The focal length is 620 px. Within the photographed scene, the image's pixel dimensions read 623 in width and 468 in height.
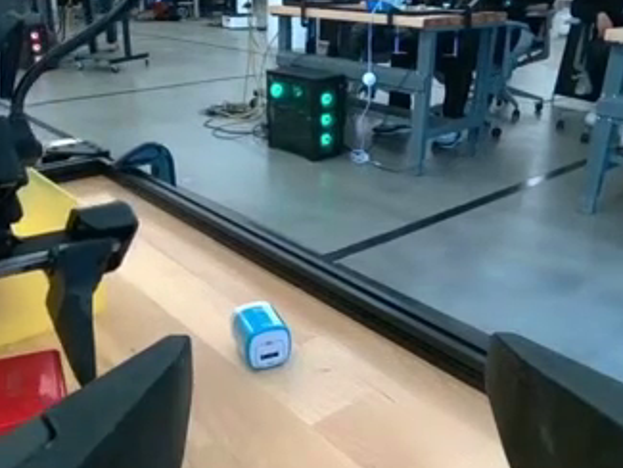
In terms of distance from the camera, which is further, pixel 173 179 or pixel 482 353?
pixel 173 179

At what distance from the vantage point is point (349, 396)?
1.212 feet

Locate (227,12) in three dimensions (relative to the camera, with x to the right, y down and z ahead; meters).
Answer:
(-0.765, -1.988, 5.644)

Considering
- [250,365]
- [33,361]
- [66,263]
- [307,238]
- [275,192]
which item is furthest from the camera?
[275,192]

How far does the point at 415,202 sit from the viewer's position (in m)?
2.979

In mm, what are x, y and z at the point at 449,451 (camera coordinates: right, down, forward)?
(72, 115, 327)

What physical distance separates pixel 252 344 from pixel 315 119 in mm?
3152

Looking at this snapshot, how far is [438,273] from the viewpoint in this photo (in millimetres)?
2312

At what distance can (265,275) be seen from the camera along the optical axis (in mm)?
512

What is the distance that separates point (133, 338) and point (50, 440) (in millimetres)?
372

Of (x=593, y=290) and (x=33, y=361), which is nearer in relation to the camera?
(x=33, y=361)

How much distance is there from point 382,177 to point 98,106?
2358mm

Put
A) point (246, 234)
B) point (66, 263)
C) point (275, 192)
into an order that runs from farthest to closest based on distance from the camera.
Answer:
point (275, 192)
point (246, 234)
point (66, 263)

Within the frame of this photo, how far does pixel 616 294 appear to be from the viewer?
219.3 centimetres

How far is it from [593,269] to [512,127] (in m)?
2.128

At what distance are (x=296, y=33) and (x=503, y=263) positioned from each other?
223.7 centimetres

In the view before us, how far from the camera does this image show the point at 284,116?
360.0cm

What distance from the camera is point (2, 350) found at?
0.406m

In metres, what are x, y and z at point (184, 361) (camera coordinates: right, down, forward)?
(-0.020, 0.020, 0.096)

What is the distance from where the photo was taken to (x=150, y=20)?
5.869 metres

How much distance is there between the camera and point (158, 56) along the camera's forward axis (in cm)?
561.2

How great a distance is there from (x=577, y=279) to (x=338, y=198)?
1158 mm

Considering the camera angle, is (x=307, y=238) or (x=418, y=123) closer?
(x=307, y=238)
